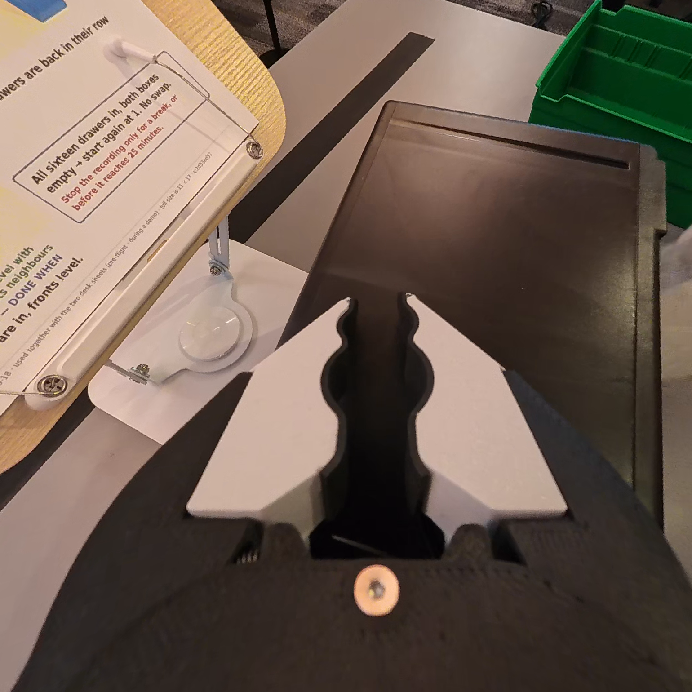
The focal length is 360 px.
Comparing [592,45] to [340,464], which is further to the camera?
[592,45]

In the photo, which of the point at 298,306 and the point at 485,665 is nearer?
the point at 485,665

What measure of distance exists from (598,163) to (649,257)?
6.0cm

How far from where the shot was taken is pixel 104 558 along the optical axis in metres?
0.06

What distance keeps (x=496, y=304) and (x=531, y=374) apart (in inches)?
1.32

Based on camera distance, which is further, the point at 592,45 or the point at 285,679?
the point at 592,45

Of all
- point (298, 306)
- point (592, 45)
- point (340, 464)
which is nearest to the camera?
point (340, 464)

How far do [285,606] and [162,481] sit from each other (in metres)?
0.04

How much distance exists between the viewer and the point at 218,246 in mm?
374

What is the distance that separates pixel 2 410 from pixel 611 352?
29.1 cm

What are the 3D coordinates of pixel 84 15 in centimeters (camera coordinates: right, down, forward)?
(-14.9, -19.2, 22.2)

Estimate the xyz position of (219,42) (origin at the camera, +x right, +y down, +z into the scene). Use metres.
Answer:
(-0.089, -0.219, 0.266)

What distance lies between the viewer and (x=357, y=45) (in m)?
0.59

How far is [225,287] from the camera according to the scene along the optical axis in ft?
1.38

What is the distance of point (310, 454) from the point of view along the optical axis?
74 mm

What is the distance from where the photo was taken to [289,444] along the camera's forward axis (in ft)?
0.25

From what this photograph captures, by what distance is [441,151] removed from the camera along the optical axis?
7.45 inches

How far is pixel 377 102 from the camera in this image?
1.753 feet

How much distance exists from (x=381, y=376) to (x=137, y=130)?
0.22 metres

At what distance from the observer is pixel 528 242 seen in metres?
0.16

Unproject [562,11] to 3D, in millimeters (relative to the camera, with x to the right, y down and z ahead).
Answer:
(1134, -1744, 1743)

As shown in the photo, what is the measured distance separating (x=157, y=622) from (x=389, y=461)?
3.68 inches

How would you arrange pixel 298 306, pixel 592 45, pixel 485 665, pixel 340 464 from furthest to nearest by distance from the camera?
1. pixel 592 45
2. pixel 298 306
3. pixel 340 464
4. pixel 485 665
